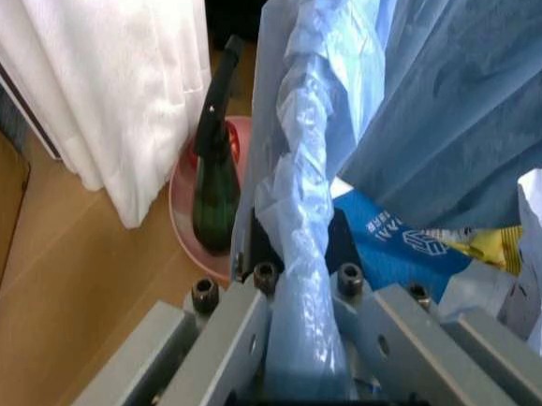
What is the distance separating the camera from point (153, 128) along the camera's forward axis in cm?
42.1

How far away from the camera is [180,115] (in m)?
0.452

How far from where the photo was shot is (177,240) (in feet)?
1.505

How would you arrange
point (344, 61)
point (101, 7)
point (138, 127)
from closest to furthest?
1. point (344, 61)
2. point (101, 7)
3. point (138, 127)

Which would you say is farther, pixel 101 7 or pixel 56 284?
pixel 56 284

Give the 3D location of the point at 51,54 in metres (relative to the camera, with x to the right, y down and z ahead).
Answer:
(-0.202, -0.103, 0.273)

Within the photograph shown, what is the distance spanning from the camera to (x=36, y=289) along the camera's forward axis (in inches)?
16.29

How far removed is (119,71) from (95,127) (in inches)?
2.19

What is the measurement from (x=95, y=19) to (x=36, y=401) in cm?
35.0

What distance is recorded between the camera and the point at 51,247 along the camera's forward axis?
1.431 feet

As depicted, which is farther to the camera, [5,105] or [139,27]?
[5,105]

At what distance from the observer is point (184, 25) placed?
0.376 m

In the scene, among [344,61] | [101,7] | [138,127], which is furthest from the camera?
[138,127]

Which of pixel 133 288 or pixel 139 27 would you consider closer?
pixel 139 27

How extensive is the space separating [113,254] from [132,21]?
252 mm

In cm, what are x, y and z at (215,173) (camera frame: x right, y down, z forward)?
(-6.3, -2.6, 35.0)

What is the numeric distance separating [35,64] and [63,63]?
74mm

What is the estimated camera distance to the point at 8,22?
29.5 centimetres

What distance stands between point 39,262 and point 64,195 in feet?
0.272

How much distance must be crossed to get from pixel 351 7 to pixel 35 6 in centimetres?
27.1

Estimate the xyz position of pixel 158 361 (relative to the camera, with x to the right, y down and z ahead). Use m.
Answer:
(-0.027, 0.028, 0.072)

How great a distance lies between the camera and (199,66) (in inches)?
17.25

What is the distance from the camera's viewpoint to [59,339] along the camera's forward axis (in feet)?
1.299
